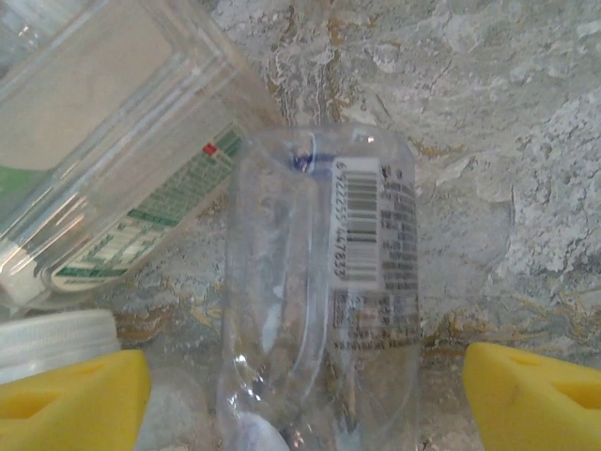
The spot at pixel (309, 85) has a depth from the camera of fifteen centimetres.
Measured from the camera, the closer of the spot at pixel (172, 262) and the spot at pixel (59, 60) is the spot at pixel (59, 60).
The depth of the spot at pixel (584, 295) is twelve centimetres.
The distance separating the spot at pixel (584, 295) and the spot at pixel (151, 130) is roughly fifteen centimetres.
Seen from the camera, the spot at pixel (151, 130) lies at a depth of eleven centimetres.
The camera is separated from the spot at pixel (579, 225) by twelve centimetres.
